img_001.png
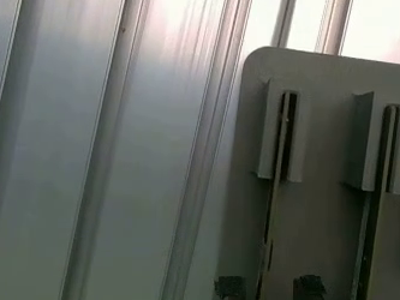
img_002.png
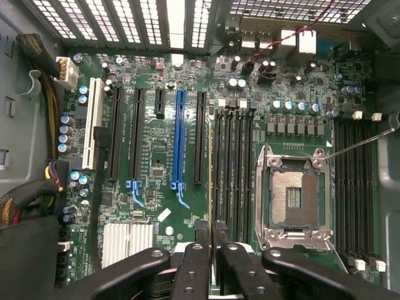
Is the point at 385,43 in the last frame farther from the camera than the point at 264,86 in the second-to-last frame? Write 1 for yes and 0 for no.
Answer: 1
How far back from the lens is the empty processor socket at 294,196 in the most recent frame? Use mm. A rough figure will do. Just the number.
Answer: 244
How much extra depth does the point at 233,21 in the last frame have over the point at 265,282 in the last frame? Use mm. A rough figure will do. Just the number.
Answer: 149
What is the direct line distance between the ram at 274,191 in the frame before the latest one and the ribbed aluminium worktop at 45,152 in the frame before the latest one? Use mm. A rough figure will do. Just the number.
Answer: 95
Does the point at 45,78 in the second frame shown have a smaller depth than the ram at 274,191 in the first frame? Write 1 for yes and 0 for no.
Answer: 0
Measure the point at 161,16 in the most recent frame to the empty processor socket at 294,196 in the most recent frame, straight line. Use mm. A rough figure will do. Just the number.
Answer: 204
